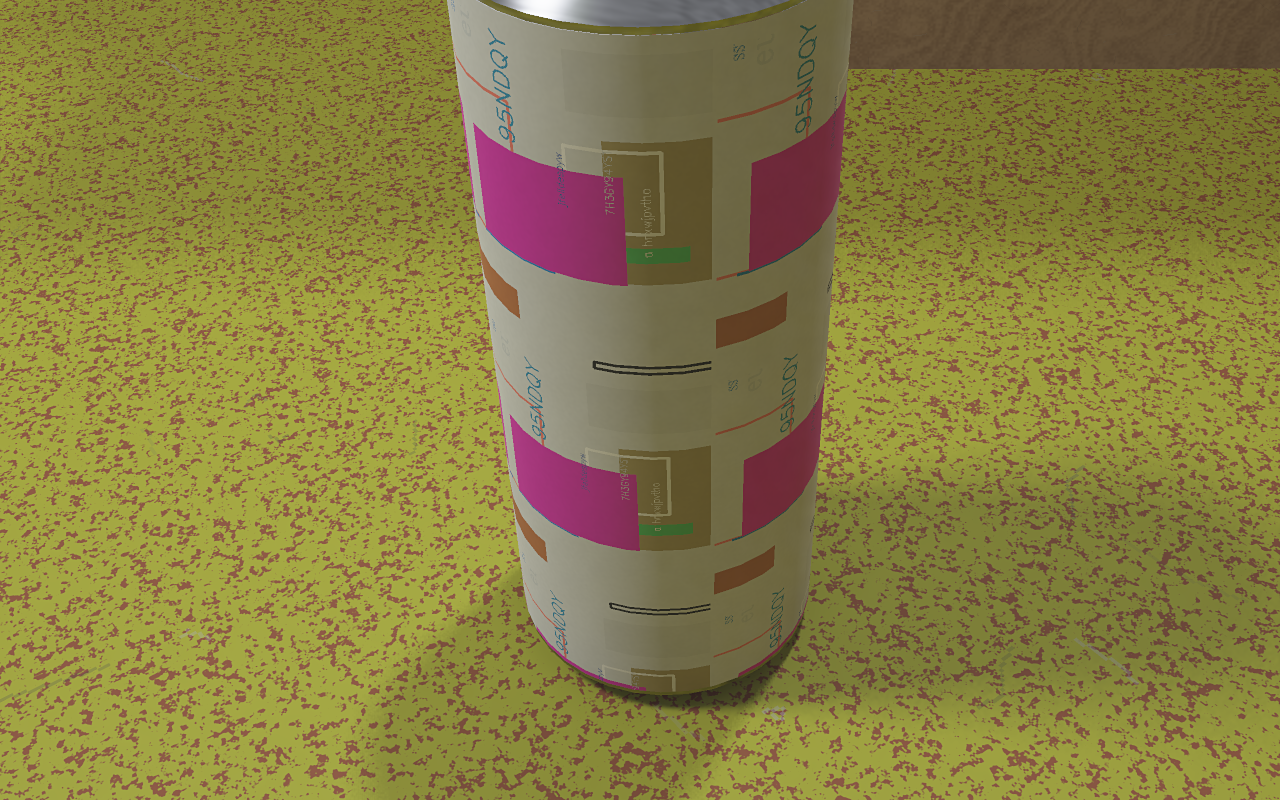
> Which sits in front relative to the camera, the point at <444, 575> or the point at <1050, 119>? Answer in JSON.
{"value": "point at <444, 575>"}
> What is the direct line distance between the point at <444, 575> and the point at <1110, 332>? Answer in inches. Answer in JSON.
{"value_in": 6.3}
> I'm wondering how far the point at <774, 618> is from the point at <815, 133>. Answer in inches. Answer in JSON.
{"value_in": 3.7}
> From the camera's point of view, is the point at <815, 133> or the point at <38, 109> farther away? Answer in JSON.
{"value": "point at <38, 109>"}
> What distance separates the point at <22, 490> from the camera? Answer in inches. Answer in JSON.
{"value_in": 11.5}
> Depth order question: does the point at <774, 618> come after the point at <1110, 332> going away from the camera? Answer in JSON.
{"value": false}
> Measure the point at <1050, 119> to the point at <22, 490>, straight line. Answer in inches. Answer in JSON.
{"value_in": 10.9}
